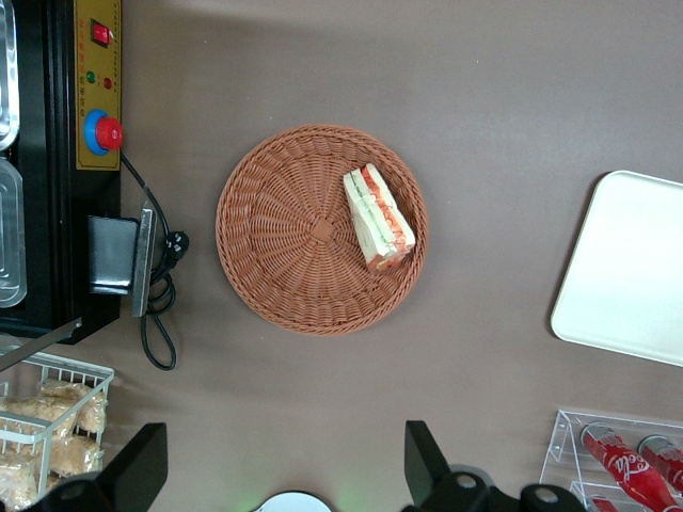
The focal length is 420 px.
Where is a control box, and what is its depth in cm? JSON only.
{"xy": [64, 160], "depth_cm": 48.2}
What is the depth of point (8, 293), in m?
0.515
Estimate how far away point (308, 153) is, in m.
0.579
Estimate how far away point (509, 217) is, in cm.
60.6
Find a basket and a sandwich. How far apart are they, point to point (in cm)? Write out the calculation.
Basket: pixel (288, 229), depth ≈ 60.5 cm
Sandwich: pixel (377, 218), depth ≈ 52.6 cm
Difference across the image ≈ 12.3 cm
Depth difference = 60.5 - 52.6 = 7.9 cm
Total distance = √(difference across the image² + depth difference²) = √(12.3² + 7.9²) = 14.6 cm
